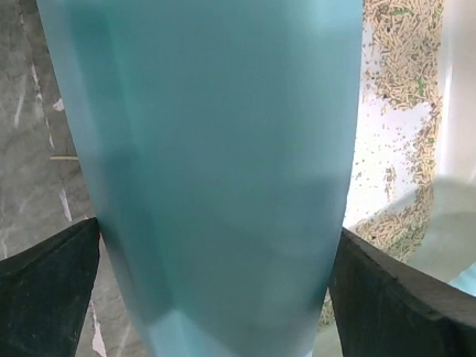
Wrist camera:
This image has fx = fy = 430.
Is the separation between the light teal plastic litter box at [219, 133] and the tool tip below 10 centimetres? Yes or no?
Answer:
Yes
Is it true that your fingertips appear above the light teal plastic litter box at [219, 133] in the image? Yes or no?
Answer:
No
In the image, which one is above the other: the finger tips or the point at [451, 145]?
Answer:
The point at [451, 145]
